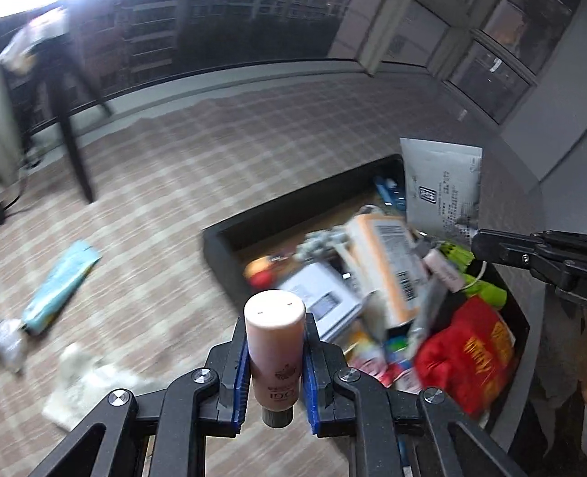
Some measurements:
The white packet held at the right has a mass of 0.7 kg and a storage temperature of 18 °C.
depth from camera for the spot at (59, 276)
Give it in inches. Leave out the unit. 7
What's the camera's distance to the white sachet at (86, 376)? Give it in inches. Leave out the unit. 6
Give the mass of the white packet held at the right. 0.7 kg
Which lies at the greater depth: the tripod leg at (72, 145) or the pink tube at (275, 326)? tripod leg
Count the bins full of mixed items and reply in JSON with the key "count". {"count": 1}
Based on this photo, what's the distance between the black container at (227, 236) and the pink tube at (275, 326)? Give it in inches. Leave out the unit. 7
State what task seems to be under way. Robot grippers seem to be moving assorted items into or out of a black bin.
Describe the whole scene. A black bin full of mixed items, including a red bag and an orange and white box, sits on a surface with a beige checked pattern. A gripper in the foreground holds a pale pink, rounded cylindrical object, while another gripper at the right holds a white packet above the bin. A light blue packet and some whitish, crumpled-looking items lie to the left, and a black tripod stands near the back.
